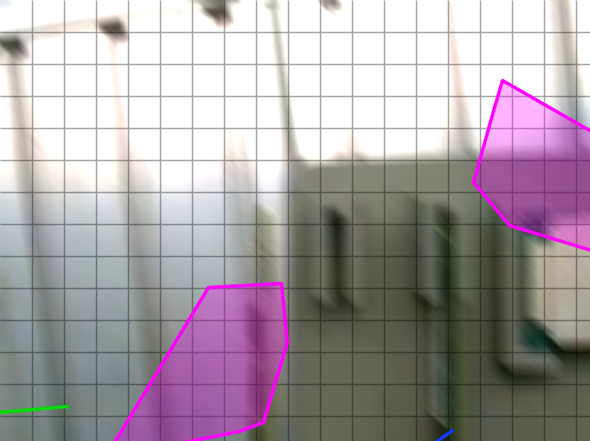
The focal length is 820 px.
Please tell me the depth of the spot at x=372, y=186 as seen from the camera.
29.9 centimetres
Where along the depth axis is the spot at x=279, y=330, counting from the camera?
30.4 centimetres
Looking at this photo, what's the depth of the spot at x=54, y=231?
30.8 centimetres
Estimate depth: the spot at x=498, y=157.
29.9 centimetres
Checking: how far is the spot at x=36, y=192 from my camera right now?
31.1 centimetres
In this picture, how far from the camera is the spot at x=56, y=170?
31.0 centimetres
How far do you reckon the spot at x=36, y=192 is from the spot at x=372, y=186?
12.9 centimetres
